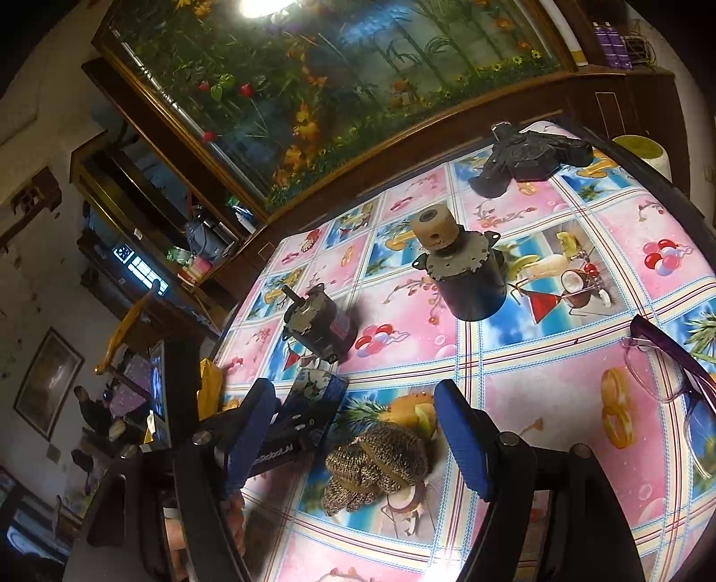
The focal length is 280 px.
Find the distance between the tissue pack at pixel (320, 390) and the spot at pixel (230, 513). In centimeters, please. Tell me briefly. -> Around 14.1cm, point to point.
Is the tissue pack at pixel (320, 390) nearer to the point the photo was taken from than the spot at pixel (201, 281)? -> Yes
the depth at the spot at pixel (363, 263) (centimeters)? Tell me briefly. -> 40.8cm, roughly.
distance camera the spot at pixel (507, 416)
In centimeters, please. Tell me briefly. -> 15.4cm, roughly.
What distance separates the spot at pixel (359, 99) from the camera (centimeters)? Tell me briefly. -> 97.9cm from the camera.
At what distance from the camera does the spot at pixel (230, 513) appear (centimeters)? Answer in a sentence. -> The depth is 15.7cm.
what depth is the spot at pixel (253, 201) at
In centimeters, please. Tell me briefly. -> About 147.1cm.
